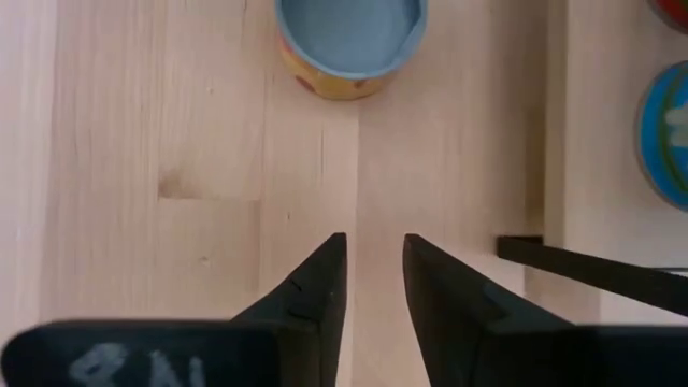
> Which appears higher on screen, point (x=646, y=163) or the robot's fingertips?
point (x=646, y=163)
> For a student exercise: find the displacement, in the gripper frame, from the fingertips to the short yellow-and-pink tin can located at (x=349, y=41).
8mm left / 64mm up / 71mm forward
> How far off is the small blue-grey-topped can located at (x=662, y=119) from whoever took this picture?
137mm
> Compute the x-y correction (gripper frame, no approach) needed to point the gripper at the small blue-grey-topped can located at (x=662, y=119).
116mm right / 35mm up
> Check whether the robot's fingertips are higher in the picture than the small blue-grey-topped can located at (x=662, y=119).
no
